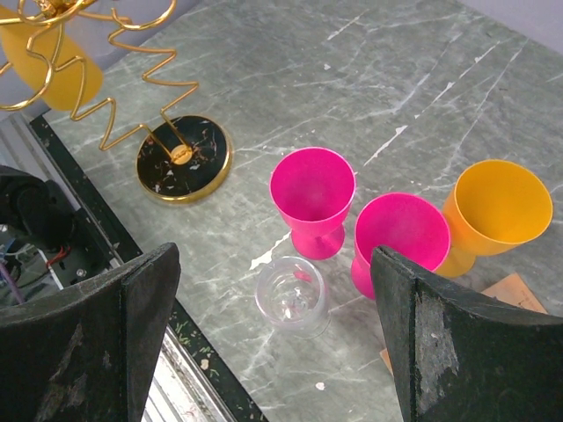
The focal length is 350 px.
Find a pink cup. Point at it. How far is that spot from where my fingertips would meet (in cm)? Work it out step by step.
Where the fingertips would meet: at (280, 247), depth: about 14.9 cm
Pink cup: at (401, 221), depth: about 35.7 cm
Forward = object depth - fingertip depth = 35.7 - 14.9 = 20.8 cm
Right of the fingertips: about 12.1 cm
Down from the fingertips: about -0.3 cm
Distance = sqrt(forward^2 + right^2 + down^2) = sqrt(20.8^2 + 12.1^2 + (-0.3)^2) = 24.1 cm
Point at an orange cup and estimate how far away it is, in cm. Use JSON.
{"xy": [497, 210], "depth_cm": 37.0}
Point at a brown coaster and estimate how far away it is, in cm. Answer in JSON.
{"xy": [511, 290], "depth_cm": 42.3}
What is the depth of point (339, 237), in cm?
48.1
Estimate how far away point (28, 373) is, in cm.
6.0
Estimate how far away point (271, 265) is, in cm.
30.3
